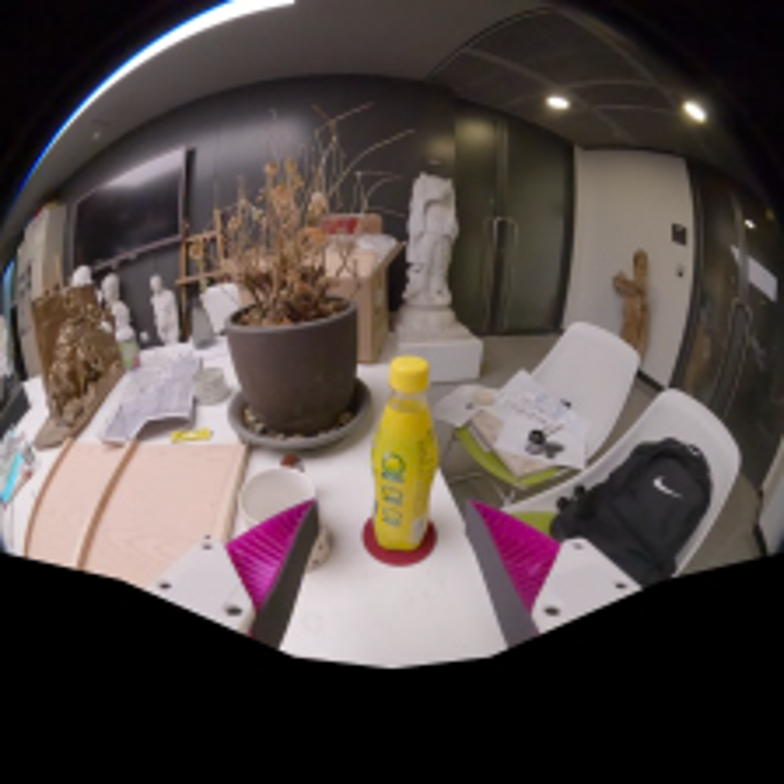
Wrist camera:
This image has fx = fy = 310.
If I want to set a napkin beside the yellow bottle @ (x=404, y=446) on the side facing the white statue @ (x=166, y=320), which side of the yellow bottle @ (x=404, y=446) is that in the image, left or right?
left
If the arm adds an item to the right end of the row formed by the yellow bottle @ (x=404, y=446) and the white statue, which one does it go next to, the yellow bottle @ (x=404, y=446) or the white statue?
the yellow bottle
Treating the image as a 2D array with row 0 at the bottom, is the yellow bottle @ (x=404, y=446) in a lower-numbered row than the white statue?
yes
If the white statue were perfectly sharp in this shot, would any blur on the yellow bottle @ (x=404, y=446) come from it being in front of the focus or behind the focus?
in front of the focus
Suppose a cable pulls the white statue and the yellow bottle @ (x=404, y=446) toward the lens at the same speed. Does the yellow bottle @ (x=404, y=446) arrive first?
yes
